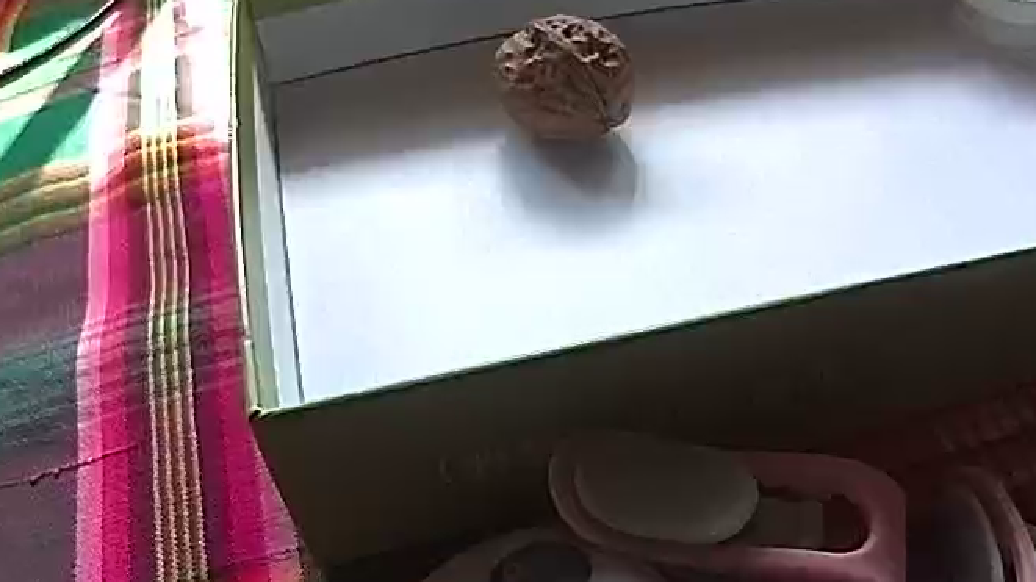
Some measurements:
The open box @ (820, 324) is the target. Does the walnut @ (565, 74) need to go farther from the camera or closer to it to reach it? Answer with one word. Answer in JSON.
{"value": "closer"}
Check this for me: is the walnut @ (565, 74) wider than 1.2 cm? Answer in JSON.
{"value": true}
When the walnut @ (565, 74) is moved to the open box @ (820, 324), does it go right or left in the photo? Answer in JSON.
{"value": "right"}
